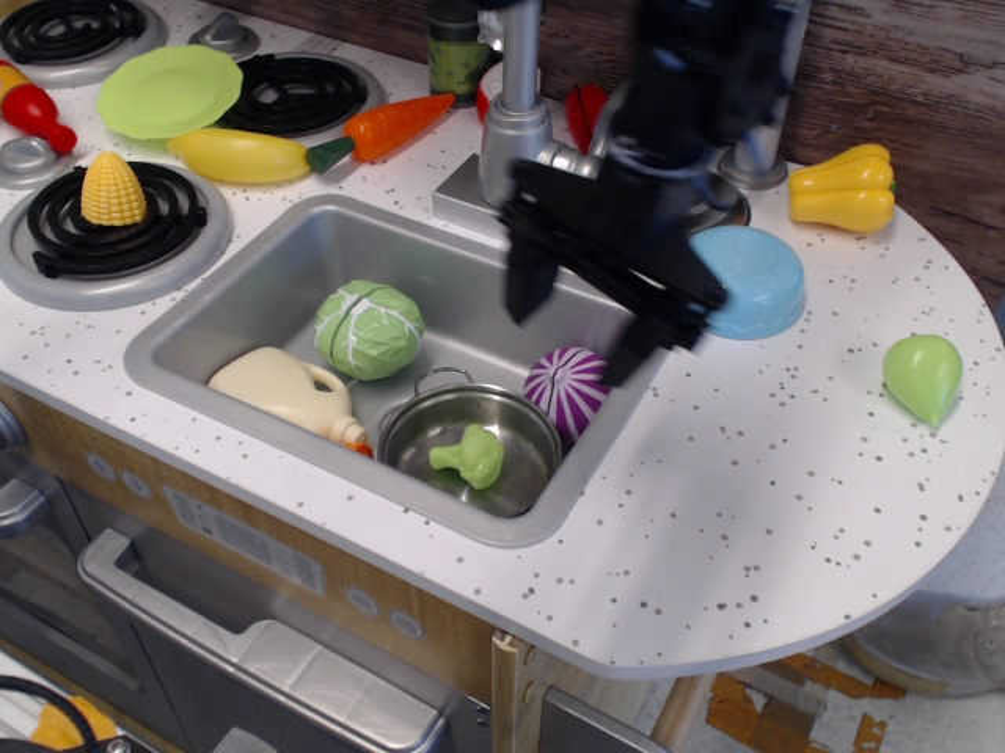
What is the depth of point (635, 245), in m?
0.353
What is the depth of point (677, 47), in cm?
30.9
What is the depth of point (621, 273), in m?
0.380
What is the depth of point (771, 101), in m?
0.319
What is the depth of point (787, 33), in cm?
29.1
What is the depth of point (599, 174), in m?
0.345
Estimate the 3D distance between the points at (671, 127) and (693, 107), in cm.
1.1
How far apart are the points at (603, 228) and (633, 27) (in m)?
0.075
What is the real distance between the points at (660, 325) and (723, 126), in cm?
8.4
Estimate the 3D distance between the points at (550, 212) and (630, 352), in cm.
6.5
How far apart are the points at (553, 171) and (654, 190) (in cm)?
6.1
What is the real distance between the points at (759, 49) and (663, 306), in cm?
10.9
